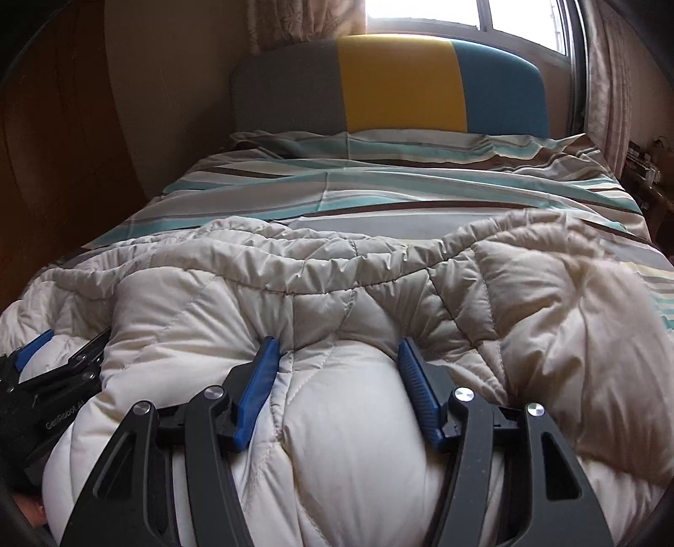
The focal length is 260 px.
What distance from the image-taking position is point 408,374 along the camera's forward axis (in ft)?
0.309

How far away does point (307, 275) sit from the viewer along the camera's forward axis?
127mm

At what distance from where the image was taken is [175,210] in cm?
42.0

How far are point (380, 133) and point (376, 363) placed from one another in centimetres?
70.5

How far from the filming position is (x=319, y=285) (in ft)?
0.413

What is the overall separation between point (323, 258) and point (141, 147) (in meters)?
1.612

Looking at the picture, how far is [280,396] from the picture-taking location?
0.091 meters

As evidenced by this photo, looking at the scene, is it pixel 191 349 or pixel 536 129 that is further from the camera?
pixel 536 129

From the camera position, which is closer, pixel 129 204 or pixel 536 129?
pixel 536 129

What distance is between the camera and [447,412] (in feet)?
0.219

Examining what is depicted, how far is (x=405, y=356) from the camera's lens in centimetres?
10.2

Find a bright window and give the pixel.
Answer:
(505, 16)

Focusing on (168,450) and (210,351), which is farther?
(210,351)

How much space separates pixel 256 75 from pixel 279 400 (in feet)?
2.954

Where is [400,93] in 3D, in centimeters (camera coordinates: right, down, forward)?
(18.3, -54.4, 59.3)

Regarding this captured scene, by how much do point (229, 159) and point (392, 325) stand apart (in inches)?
26.25

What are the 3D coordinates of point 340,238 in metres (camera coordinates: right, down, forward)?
(0.002, -0.024, 0.145)

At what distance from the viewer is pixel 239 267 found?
0.397 feet
